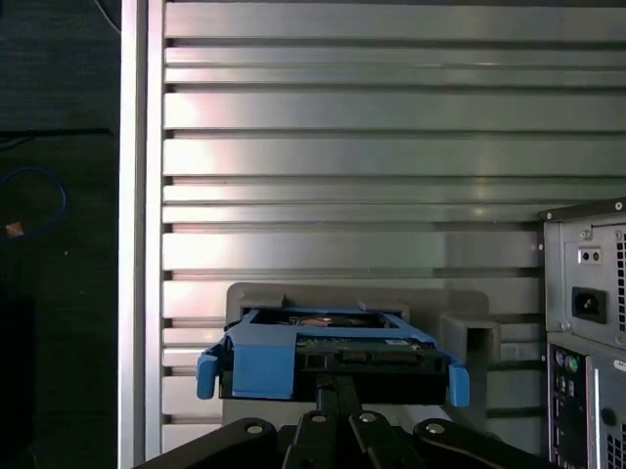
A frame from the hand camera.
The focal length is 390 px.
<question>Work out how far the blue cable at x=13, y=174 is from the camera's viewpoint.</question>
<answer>1132 millimetres</answer>
